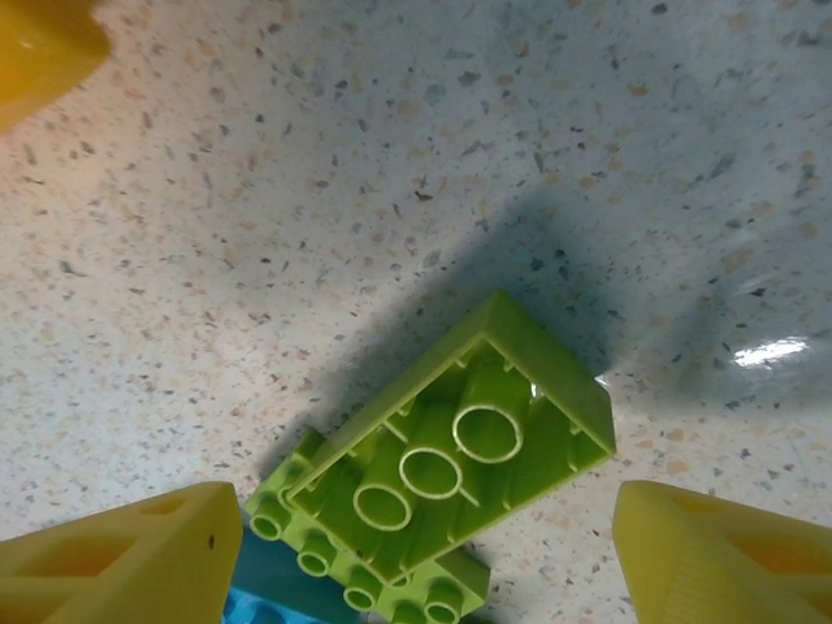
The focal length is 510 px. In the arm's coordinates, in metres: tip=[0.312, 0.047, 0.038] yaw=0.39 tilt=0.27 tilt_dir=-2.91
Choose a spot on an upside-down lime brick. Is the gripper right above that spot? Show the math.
Upside-down lime brick: at (455, 449)
Going straight down, the gripper lands at: (437, 471)
Error right in the picture ≈ 0.004 m
Error up in the picture ≈ 0.006 m
Picture right, in the arm's axes = (cos(yaw), sin(yaw)) = (cos(0.39), sin(0.39)) = (0.925, 0.380)
Picture up, in the arm's axes = (-sin(yaw), cos(yaw)) = (-0.380, 0.925)
Move = error right · picture right + error up · picture up = 0.004 · (0.925, 0.380) + 0.006 · (-0.380, 0.925) = (0.001, 0.007) m
Goal = tip + move = (0.312, 0.047) + (0.001, 0.007) = (0.313, 0.054) m
Length of the move = √(0.001² + 0.007²) = 0.007 m
Lined up (within 0.02 m)? 0.007 < 0.02, so yes
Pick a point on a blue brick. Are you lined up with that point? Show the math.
Blue brick: at (254, 605)
Going straight down, the gripper lands at: (437, 471)
Error right in the picture ≈ -0.054 m
Error up in the picture ≈ -0.062 m
Picture right, in the arm's axes = (cos(yaw), sin(yaw)) = (cos(0.39), sin(0.39)) = (0.925, 0.380)
Picture up, in the arm's axes = (-sin(yaw), cos(yaw)) = (-0.380, 0.925)
Move = error right · picture right + error up · picture up = -0.054 · (0.925, 0.380) + (-0.062) · (-0.380, 0.925) = (-0.026, -0.078) m
Goal = tip + move = (0.312, 0.047) + (-0.026, -0.078) = (0.286, -0.031) m
Length of the move = √((-0.026)² + (-0.078)²) = 0.082 m
Lined up (within 0.02 m)? 0.082 ≥ 0.02, so no
